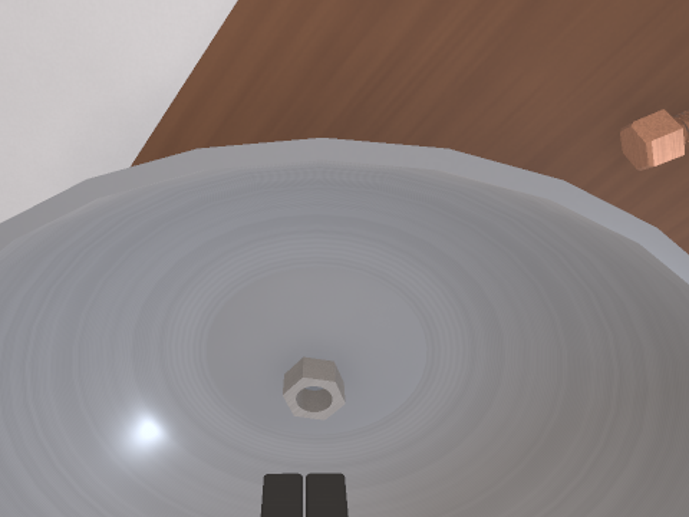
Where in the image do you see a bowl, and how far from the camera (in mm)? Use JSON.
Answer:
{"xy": [353, 272], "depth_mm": 141}

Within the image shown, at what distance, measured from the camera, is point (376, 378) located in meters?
0.164

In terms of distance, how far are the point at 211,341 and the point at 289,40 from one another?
0.099 m

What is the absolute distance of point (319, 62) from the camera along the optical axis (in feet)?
0.372

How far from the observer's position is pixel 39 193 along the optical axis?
0.126 meters

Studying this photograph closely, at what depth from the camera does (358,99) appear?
11.9cm

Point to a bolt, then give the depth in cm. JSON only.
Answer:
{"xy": [672, 132], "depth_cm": 11.6}

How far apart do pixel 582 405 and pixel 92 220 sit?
138mm

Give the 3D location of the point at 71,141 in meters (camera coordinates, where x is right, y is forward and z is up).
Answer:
(-0.078, 0.119, 0.033)

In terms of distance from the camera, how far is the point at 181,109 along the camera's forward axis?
4.58 inches

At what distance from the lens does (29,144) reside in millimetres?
119

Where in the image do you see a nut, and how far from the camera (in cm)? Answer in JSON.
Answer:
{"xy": [309, 398], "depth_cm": 16.2}

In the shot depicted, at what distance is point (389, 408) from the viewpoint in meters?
0.172

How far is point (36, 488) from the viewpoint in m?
0.126

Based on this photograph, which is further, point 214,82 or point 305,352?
point 305,352

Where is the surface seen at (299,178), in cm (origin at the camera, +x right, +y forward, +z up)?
(-1.0, 9.5, 1.7)

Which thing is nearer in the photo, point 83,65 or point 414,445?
point 83,65

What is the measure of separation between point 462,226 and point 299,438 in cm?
11.4

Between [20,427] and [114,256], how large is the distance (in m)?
0.060
